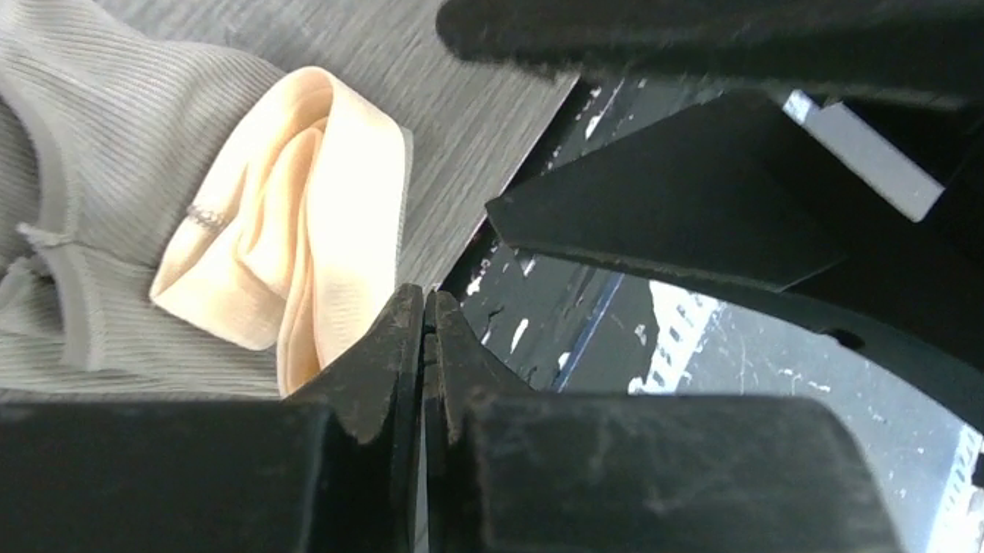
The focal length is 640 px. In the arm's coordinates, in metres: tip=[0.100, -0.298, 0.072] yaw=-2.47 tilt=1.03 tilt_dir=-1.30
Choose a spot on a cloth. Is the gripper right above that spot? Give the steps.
Cloth: at (277, 267)
Spot straight below the gripper: (320, 287)
Gap right in the picture ≈ -0.024 m
Gap up in the picture ≈ 0.007 m
Picture right, in the arm's axes = (cos(yaw), sin(yaw)) = (cos(-2.47), sin(-2.47)) = (-0.783, -0.622)
Picture up, in the arm's axes = (-sin(yaw), cos(yaw)) = (0.622, -0.783)
Move = gap right × picture right + gap up × picture up = -0.024 × (-0.783, -0.622) + 0.007 × (0.622, -0.783) = (0.023, 0.009) m
New position = tip + move = (0.100, -0.298) + (0.023, 0.009) = (0.123, -0.289) m
Distance to move = √(0.023² + 0.009²) = 0.025 m
Lined up (within 0.02 m)? 0.025 ≥ 0.02, so no
